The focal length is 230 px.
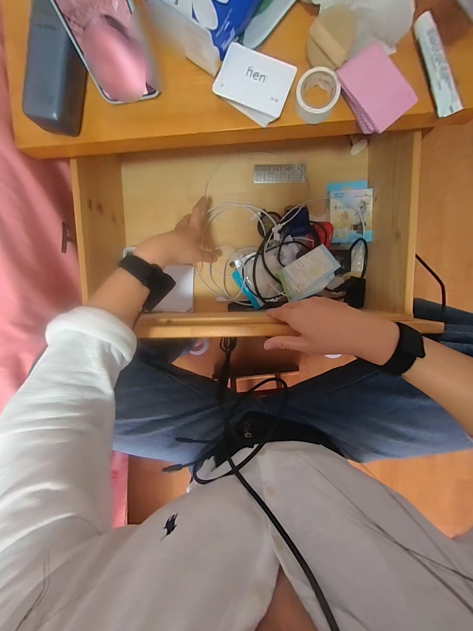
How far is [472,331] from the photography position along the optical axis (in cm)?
33.5

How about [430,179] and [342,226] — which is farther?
[430,179]

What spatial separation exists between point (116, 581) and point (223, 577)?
0.282ft

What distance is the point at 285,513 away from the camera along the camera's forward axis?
24.4 centimetres

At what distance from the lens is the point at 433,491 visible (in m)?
0.79

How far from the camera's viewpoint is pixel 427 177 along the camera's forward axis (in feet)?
2.53

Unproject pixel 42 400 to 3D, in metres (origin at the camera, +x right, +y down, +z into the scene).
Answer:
(-0.203, 0.088, 0.236)

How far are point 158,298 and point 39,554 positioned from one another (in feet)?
0.96

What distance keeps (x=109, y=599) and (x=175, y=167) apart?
2.103 feet

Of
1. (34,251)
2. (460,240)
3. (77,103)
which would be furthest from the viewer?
(460,240)

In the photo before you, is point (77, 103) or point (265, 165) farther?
point (265, 165)

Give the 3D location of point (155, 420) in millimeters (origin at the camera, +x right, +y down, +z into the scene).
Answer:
(-139, 180, 386)

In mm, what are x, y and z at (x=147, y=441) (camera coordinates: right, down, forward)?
(-153, 216, 388)

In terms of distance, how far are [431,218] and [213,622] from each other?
1050 millimetres

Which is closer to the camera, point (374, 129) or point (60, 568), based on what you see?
point (60, 568)

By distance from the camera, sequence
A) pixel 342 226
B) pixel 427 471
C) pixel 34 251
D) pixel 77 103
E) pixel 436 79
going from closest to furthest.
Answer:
pixel 436 79
pixel 77 103
pixel 34 251
pixel 342 226
pixel 427 471

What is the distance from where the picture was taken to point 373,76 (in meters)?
0.27

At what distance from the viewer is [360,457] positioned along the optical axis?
410mm

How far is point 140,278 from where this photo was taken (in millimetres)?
312

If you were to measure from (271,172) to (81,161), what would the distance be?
364 mm

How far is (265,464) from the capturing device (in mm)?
298

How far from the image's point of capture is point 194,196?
51.7cm

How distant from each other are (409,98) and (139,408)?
570 millimetres
